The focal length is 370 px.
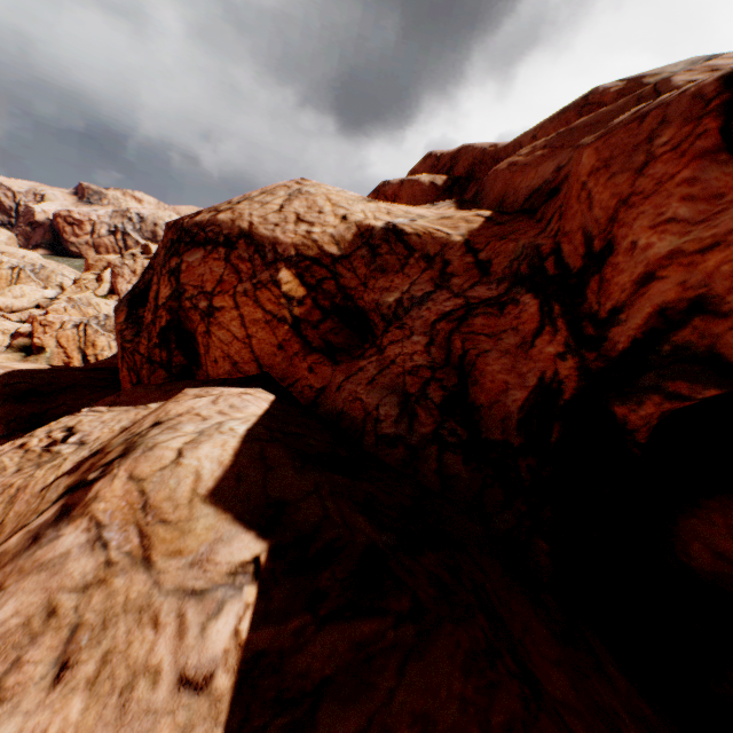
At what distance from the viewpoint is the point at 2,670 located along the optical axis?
380 centimetres

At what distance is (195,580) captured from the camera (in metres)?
4.45

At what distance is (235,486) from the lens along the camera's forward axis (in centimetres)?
550

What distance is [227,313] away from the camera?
10.5 m

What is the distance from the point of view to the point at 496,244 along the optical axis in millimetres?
8719

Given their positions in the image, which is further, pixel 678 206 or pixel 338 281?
pixel 338 281

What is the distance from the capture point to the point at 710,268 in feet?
16.1

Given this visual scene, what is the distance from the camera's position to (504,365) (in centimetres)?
756

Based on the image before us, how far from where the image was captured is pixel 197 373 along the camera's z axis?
449 inches

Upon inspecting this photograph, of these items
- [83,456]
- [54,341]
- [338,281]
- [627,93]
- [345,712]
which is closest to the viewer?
[345,712]

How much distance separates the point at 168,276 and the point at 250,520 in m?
9.47

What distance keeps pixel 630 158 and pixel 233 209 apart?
10274mm

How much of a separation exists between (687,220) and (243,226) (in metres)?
10.1

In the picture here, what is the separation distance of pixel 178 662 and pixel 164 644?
27 cm

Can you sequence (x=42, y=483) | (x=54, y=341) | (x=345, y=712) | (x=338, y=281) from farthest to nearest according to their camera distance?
1. (x=54, y=341)
2. (x=338, y=281)
3. (x=42, y=483)
4. (x=345, y=712)

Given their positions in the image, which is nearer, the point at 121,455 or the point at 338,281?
the point at 121,455

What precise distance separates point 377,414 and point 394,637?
4.79m

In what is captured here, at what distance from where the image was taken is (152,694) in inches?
141

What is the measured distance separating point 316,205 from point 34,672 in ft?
37.0

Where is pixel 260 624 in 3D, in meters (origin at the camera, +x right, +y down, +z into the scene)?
(-1.16, 2.82, 4.01)

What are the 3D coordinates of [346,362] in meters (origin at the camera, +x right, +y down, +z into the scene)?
(-0.54, -0.11, 9.88)

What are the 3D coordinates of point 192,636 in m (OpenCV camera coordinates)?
(-1.88, 2.92, 3.97)

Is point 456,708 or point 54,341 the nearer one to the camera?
point 456,708
